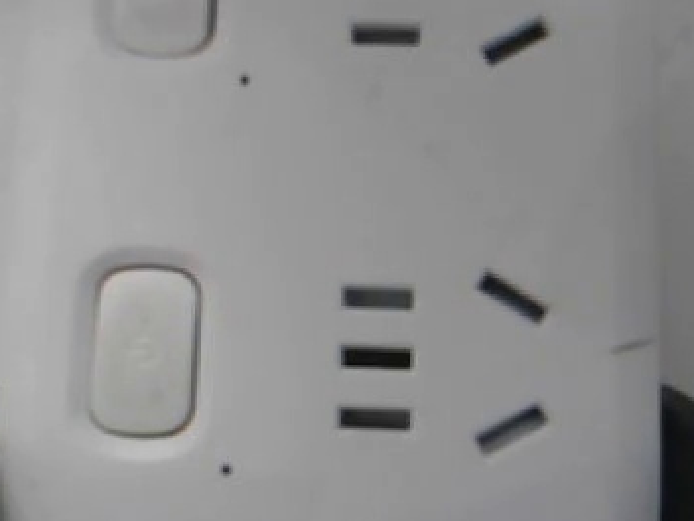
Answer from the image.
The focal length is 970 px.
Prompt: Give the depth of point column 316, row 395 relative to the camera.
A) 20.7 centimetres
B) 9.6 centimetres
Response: B

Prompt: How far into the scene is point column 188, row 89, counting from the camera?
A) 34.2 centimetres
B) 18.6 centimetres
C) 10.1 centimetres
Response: C

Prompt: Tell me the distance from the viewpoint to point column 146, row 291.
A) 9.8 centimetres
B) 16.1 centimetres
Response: A

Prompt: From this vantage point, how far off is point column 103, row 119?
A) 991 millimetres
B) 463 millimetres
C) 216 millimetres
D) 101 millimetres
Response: D

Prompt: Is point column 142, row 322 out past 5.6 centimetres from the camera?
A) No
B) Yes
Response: B

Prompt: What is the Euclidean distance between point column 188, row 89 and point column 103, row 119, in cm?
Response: 0.9 centimetres.

